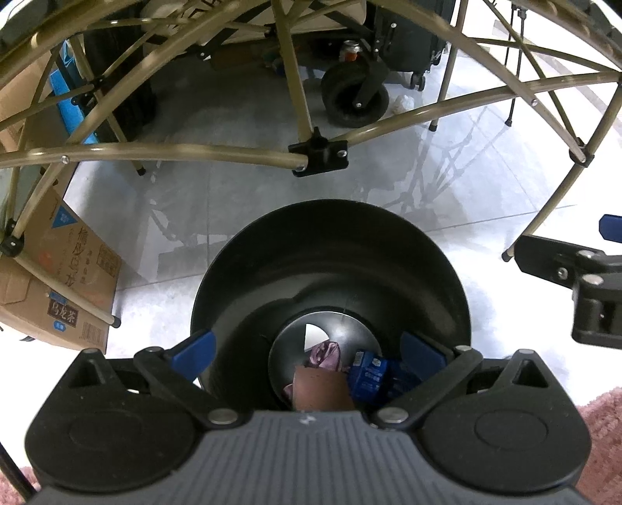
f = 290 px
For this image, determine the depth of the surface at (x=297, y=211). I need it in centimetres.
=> About 26.1 centimeters.
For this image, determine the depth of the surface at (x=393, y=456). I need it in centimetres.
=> About 4.6 centimeters.
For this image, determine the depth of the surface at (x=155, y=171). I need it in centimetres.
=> About 68.7 centimeters.
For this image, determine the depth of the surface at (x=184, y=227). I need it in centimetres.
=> About 59.4 centimeters.
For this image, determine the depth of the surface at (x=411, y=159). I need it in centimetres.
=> About 66.8 centimeters.
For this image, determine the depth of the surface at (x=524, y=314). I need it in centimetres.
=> About 47.1 centimeters.
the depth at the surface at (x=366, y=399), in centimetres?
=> About 39.3 centimeters.
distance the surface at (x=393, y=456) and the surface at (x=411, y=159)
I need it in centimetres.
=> About 72.8 centimeters.
